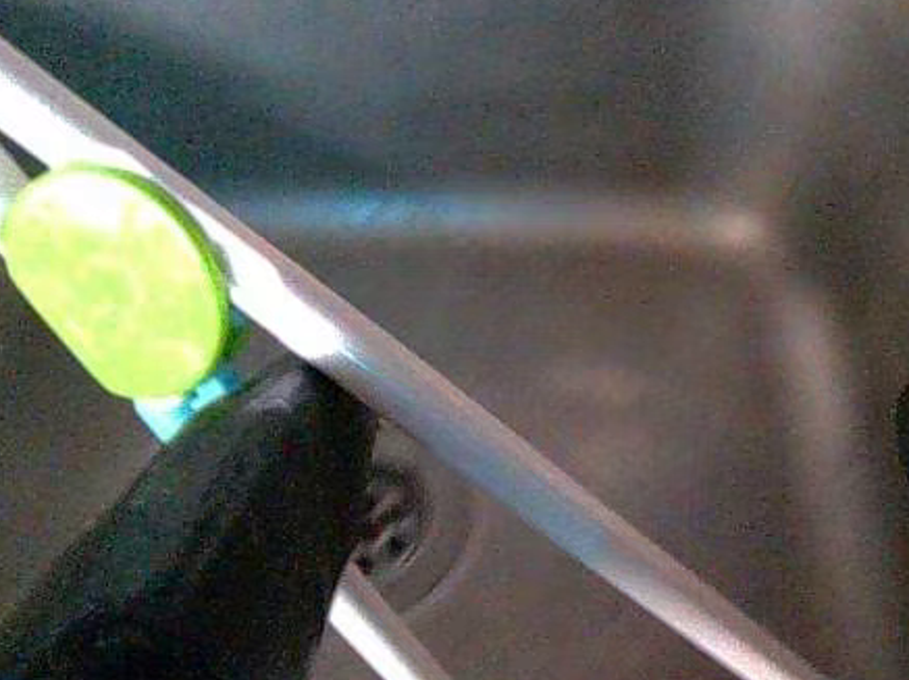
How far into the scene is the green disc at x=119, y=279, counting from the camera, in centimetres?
Its depth is about 8.1 centimetres.
